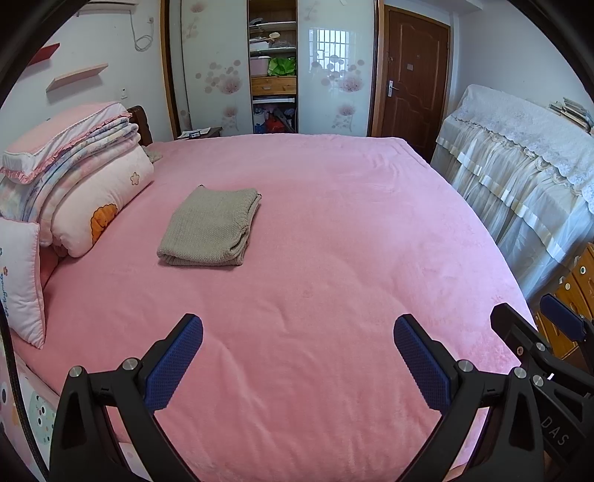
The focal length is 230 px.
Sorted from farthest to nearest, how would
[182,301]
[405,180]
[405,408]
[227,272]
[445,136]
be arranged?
[445,136] > [405,180] > [227,272] > [182,301] > [405,408]

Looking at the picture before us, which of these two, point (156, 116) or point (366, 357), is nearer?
point (366, 357)

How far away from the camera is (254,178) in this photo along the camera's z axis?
89.5 centimetres

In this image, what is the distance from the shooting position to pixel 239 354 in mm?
384

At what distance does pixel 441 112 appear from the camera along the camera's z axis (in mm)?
2044

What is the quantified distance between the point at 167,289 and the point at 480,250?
89.8 cm

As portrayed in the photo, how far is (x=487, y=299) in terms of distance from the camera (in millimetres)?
427

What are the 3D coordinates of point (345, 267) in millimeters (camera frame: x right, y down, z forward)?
(119, 39, 535)

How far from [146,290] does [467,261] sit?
0.872 metres

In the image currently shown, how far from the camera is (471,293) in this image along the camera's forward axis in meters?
0.447

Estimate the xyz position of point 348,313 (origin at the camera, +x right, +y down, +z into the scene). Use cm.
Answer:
(10.7, 12.5, 44.4)

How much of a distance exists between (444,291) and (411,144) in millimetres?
2705

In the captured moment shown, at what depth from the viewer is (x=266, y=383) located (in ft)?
1.134

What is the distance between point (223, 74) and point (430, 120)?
2432mm

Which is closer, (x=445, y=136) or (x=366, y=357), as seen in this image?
(x=366, y=357)

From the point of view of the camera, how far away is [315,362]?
1.226ft

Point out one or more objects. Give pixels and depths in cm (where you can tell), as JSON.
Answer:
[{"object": "lace-covered cabinet", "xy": [520, 178]}, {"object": "pink bed", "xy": [334, 260], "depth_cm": 55.4}, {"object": "brown door", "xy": [412, 82], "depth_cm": 186.7}, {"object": "open wardrobe", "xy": [273, 74], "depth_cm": 169.6}, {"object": "beige knit garment", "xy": [212, 228], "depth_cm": 57.9}]

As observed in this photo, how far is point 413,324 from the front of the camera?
0.312ft
